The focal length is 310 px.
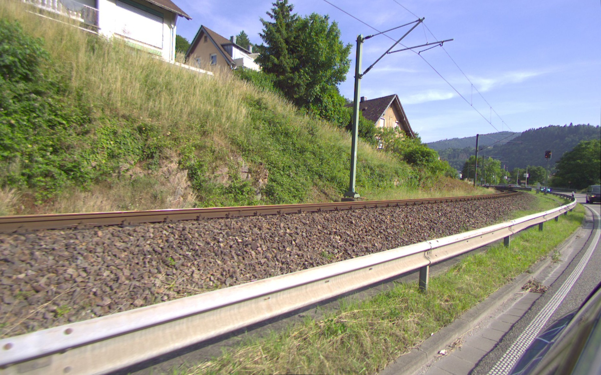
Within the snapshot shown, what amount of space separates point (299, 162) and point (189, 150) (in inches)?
247

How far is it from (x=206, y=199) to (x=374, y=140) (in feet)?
81.6

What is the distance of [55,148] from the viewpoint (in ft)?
25.8

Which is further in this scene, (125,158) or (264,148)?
(264,148)

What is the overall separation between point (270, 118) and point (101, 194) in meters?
10.6

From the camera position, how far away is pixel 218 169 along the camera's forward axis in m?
11.3

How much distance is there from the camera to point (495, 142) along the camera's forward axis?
4050 centimetres

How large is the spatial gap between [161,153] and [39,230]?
6.33m

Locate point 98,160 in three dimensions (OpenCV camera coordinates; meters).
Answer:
(-5.32, -0.60, 8.34)

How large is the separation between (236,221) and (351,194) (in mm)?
10670

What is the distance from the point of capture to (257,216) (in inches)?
215

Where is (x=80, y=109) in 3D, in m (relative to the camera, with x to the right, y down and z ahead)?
(-5.79, -1.93, 8.33)

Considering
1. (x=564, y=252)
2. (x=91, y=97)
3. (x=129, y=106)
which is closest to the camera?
(x=564, y=252)

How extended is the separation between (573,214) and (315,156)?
42.8 ft

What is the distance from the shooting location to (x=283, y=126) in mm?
17341

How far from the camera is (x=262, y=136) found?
1368 centimetres

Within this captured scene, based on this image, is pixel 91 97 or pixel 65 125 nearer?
pixel 65 125

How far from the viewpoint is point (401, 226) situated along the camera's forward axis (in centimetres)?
723

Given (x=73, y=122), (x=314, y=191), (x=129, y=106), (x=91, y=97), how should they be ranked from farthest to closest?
1. (x=314, y=191)
2. (x=129, y=106)
3. (x=91, y=97)
4. (x=73, y=122)

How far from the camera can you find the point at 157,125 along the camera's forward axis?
10.2 metres

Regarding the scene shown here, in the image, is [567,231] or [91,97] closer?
[91,97]

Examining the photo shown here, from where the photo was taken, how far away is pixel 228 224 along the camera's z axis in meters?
4.74

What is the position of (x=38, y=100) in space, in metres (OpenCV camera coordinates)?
(-5.96, -1.86, 7.17)
